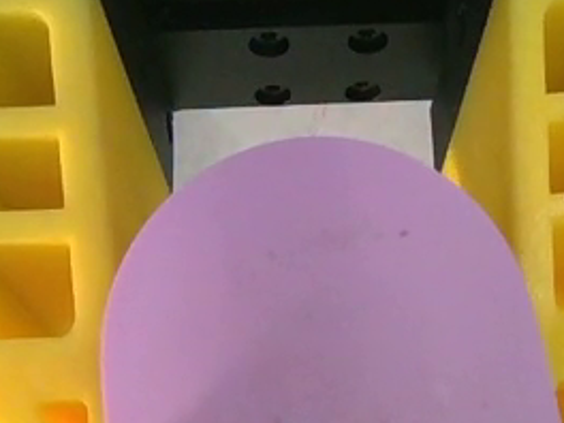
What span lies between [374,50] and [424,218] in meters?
0.07

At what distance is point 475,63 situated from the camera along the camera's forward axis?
10.5 centimetres

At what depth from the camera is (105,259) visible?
0.294 feet

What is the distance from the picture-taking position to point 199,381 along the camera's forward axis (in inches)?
2.88

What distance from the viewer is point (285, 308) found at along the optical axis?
2.90 inches

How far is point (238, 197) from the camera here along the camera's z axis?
0.08 m

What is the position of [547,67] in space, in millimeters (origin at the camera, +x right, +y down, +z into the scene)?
(31, -17, 96)

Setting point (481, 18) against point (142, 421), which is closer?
point (142, 421)

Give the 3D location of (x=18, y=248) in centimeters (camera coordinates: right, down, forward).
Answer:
(-2.7, 0.4, 9.0)

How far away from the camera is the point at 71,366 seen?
88 millimetres

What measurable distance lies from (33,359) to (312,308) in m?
0.03

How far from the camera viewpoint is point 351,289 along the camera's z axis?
2.90 inches

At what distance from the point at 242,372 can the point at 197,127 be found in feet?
1.25

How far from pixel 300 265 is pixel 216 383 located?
1.3 centimetres

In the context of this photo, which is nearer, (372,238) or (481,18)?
(372,238)

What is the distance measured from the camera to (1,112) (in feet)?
0.30

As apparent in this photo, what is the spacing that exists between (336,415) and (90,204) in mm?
36

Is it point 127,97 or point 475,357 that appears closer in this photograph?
point 475,357

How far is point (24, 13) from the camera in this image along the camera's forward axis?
3.65 inches

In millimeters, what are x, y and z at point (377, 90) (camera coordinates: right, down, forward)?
(17, -21, 147)

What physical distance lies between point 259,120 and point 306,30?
0.31 m
